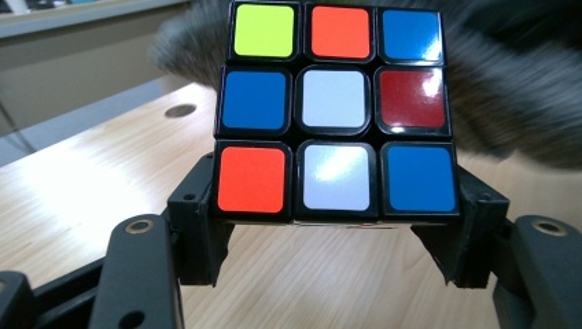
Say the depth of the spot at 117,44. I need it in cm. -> About 141.7 centimeters from the camera.
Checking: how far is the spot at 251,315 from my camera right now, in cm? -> Looks like 19.3 centimeters.
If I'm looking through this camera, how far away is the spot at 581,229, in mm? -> Somewhere near 228 millimeters.
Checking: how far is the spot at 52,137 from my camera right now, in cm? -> Its depth is about 129.1 centimeters.
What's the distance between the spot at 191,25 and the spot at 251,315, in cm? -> The distance is about 17.2 centimeters.
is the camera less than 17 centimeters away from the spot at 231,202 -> Yes.
